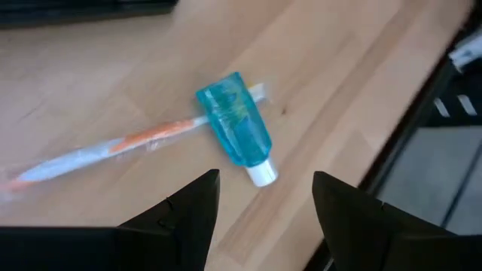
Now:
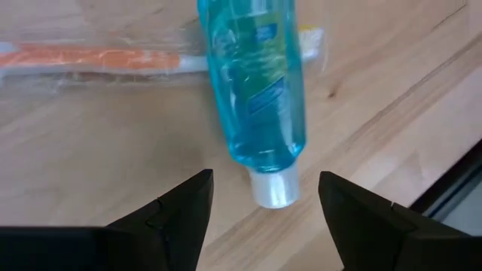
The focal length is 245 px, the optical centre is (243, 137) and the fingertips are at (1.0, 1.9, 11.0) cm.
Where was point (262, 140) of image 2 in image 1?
[246, 149]
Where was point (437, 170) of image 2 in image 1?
[379, 137]
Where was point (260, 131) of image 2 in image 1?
[244, 145]
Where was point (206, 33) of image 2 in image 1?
[203, 104]
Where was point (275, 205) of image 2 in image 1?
[266, 183]
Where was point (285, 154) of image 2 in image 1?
[260, 152]
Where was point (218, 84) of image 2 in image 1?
[216, 127]
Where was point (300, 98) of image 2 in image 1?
[260, 122]
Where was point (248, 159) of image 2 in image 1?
[243, 162]
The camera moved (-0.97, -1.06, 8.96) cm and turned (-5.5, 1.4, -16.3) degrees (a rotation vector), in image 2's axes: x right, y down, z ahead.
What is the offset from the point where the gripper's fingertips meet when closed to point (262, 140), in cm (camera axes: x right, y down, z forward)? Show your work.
Same point in image 1: (246, 149)
Lens distortion: small
With the camera's turn undone = (246, 149) rotated by (5.5, -1.4, 16.3) degrees = (240, 125)
Disparity in x = 240 − 262 = -22 px
Pixels from centre = 240 − 243 = -3 px
Depth = (focal length × move right − pixels from centre × move ahead) ÷ disparity = (245 × (-0.97) − (-3) × 8.96) ÷ (-22) = (-237.65 − (-26.88)) ÷ (-22) = -210.77 ÷ (-22) = 9.6 cm
Right of the camera = (x − centre x) × depth ÷ focal length = (262 − 243) × 9.6 ÷ 245 = 0.7 cm
Down from the camera = (y − centre y) × depth ÷ focal length = (140 − 137) × 9.6 ÷ 245 = 0.1 cm
Offset = (right, down, depth) − fingertips = (0.7, 0.1, 9.6) − (1.0, 1.9, 11.0) = (-0.3, -1.8, -1.4) cm
Between the fingers? no
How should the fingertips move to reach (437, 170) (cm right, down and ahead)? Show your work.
Same point in image 1: (379, 137)
Lens distortion: small
With the camera's turn undone = (379, 137) rotated by (5.5, -1.4, 16.3) degrees = (369, 151)
Disparity in x = 369 − 437 = -68 px
Pixels from centre = 369 − 243 = 126 px
Depth = (focal length × move right − pixels from centre × move ahead) ÷ disparity = (245 × (-0.97) − 126 × 8.96) ÷ (-68) = (-237.65 − 1128.96) ÷ (-68) = -1366.61 ÷ (-68) = 20.1 cm
Right of the camera ≈ 16.2 cm
Down from the camera ≈ 2.7 cm
Offset = (right, down, depth) − fingertips = (16.2, 2.7, 20.1) − (1.0, 1.9, 11.0) = (15.2, 0.8, 9.1) cm
Between the fingers? no
